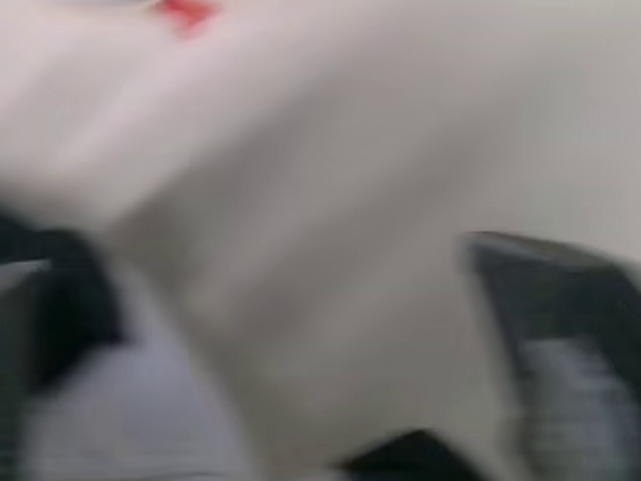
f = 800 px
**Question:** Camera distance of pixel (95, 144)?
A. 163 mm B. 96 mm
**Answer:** A.

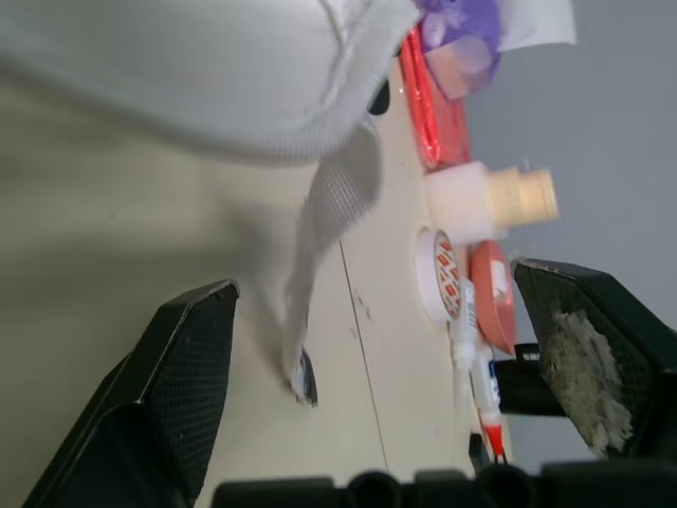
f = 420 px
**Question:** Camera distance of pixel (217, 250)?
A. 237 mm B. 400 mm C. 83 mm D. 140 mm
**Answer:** D.

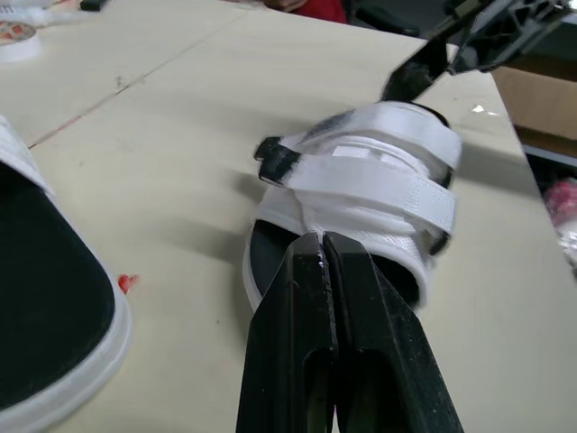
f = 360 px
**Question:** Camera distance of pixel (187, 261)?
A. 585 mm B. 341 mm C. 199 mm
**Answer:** C.

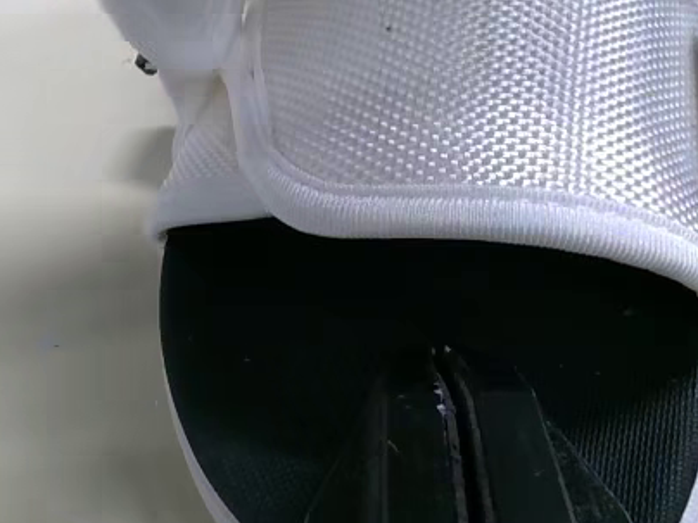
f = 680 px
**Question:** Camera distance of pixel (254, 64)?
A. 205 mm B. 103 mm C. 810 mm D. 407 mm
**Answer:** B.

